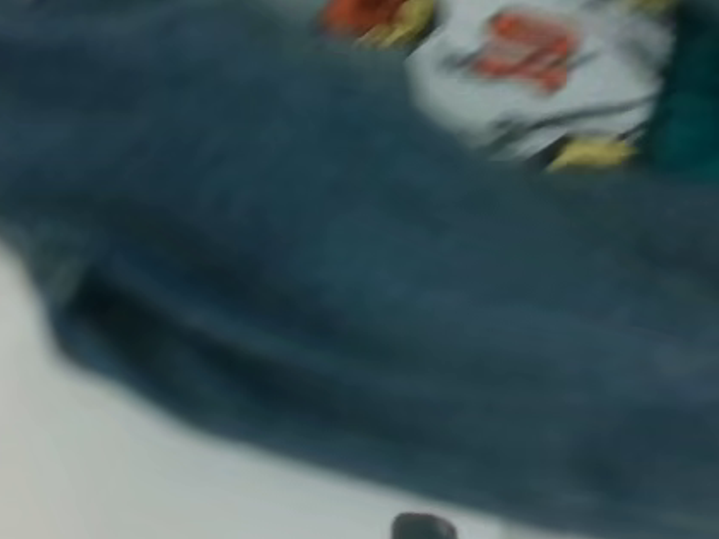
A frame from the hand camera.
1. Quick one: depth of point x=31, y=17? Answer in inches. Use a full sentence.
The camera sees point x=31, y=17 at a depth of 10.6 inches.
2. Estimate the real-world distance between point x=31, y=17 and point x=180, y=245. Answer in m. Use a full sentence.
From point x=31, y=17 to point x=180, y=245 it is 0.071 meters.
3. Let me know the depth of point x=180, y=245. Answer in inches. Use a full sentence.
In camera coordinates, point x=180, y=245 has a depth of 10.1 inches.
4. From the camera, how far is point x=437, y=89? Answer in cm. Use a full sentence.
Relative to the camera, point x=437, y=89 sits at a depth of 25.9 centimeters.
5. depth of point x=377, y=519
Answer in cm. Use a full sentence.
In this image, the depth of point x=377, y=519 is roughly 25.5 centimeters.
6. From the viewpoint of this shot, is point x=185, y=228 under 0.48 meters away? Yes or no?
Yes.
